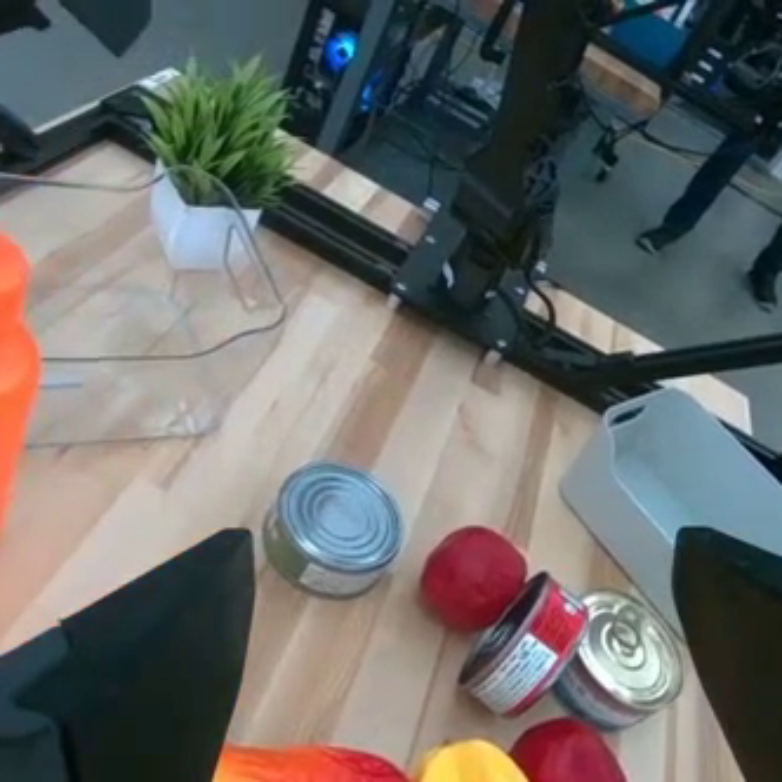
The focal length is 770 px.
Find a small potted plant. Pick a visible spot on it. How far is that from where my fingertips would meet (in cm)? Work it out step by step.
Where the fingertips would meet: at (475, 565), depth ≈ 11.0 cm
Small potted plant: at (220, 114), depth ≈ 54.9 cm
Forward = object depth - fingertip depth = 54.9 - 11.0 = 43.9 cm
Right of the fingertips ≈ -14.4 cm
Down from the fingertips ≈ -24.8 cm
Distance = √(forward² + right² + down²) = √(43.9² + (-14.4)² + (-24.8)²) = 52.4 cm
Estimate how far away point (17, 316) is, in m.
0.307
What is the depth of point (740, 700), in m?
0.090
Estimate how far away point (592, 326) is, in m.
0.845
